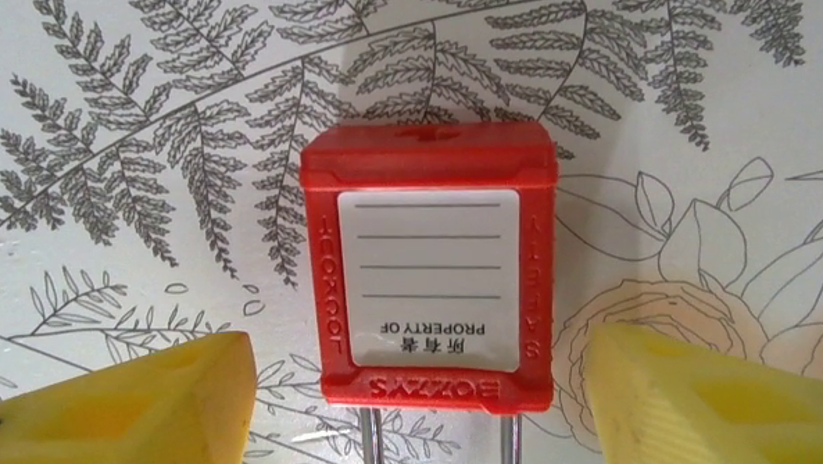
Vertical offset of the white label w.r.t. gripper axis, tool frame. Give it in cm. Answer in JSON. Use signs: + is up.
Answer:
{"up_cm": 2.2}
